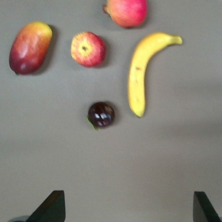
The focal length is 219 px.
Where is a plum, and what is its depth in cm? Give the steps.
Pixel: (100, 115)
Edges: (87, 115), (114, 115)
Size in pixels = 114 - 87 = 27 px
True size ~ 5.8 cm
Distance = focal length * true size / size in pixels = 219 * 5.8 / 27 = 47.0 cm
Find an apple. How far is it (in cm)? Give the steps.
Pixel: (88, 49)
Edges: (70, 49), (105, 49)
Size in pixels = 105 - 70 = 35 px
True size ~ 6.8 cm
Distance = focal length * true size / size in pixels = 219 * 6.8 / 35 = 42.5 cm
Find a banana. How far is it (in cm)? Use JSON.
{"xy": [144, 69], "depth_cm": 46.0}
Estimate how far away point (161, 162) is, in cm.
53.7
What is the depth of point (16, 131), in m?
0.530
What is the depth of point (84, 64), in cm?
44.0
